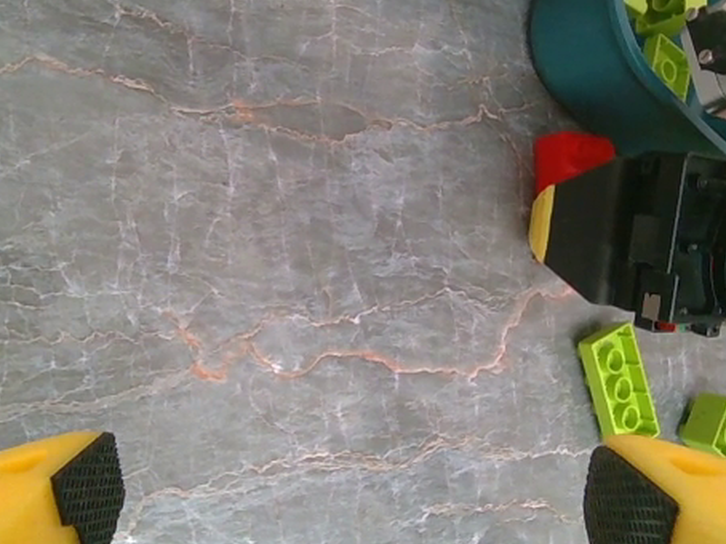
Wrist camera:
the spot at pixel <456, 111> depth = 298 millimeters
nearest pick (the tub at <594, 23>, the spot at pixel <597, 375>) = the tub at <594, 23>
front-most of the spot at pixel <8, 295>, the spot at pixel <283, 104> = the spot at pixel <8, 295>
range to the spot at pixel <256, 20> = 248 millimeters
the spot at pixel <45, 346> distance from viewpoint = 210 millimeters
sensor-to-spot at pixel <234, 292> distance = 243 millimeters
